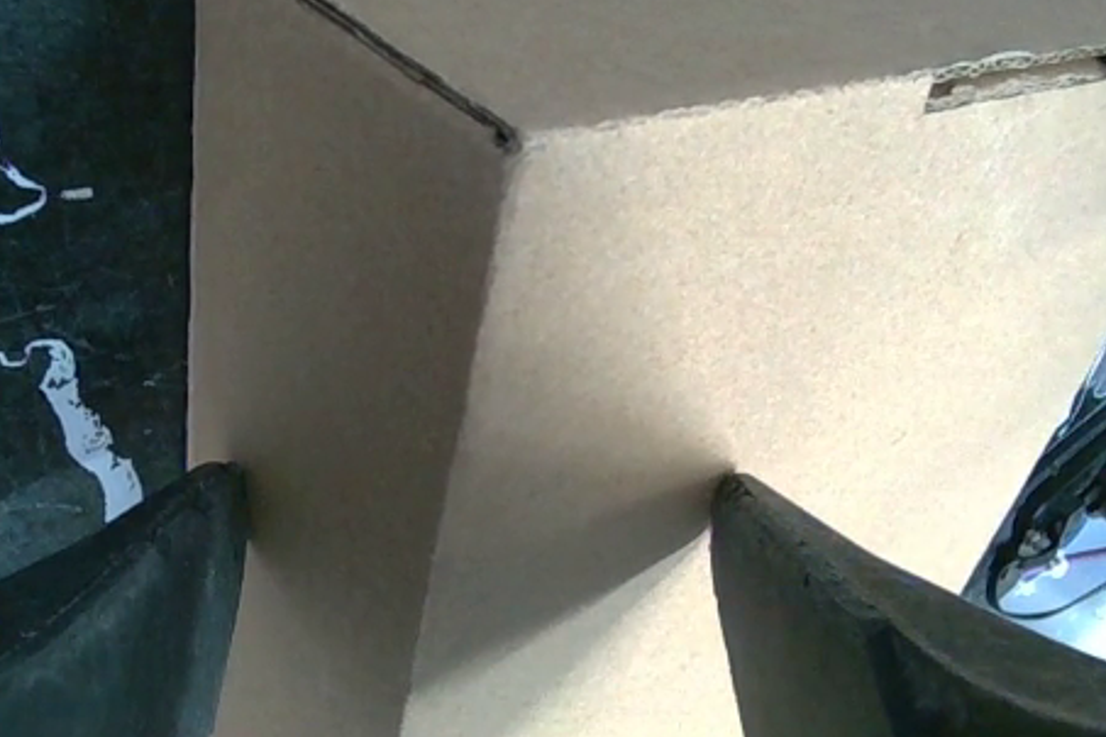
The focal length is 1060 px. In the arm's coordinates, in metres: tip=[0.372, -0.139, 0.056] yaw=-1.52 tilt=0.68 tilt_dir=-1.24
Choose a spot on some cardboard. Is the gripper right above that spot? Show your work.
Cardboard: at (694, 186)
Where the gripper would land: (474, 487)
Error right in the picture ≈ 0.009 m
Error up in the picture ≈ 0.058 m
Picture right, in the arm's axes = (cos(yaw), sin(yaw)) = (cos(-1.52), sin(-1.52)) = (0.051, -0.999)
Picture up, in the arm's axes = (-sin(yaw), cos(yaw)) = (0.999, 0.051)
Move = error right * picture right + error up * picture up = 0.009 * (0.051, -0.999) + 0.058 * (0.999, 0.051) = (0.058, -0.006) m
Goal = tip + move = (0.372, -0.139) + (0.058, -0.006) = (0.430, -0.145) m
Distance to move = sqrt(0.058^2 + (-0.006)^2) = 0.058 m
Lined up (within 0.02 m)? 0.058 >= 0.02, so no
